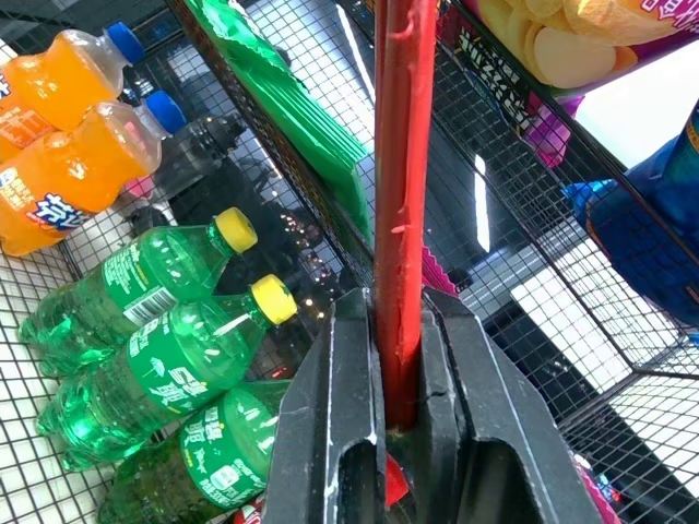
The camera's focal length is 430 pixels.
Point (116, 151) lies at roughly 0.289 metres from the camera.
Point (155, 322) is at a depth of 0.245 metres.
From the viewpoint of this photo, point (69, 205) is 0.292 metres away.
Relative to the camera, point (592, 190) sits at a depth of 0.267 metres.
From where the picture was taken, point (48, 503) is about 0.218 metres away.
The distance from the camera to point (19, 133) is 0.330 metres.
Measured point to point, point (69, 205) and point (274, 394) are 0.194 metres apart.
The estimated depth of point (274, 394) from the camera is 0.242 metres.
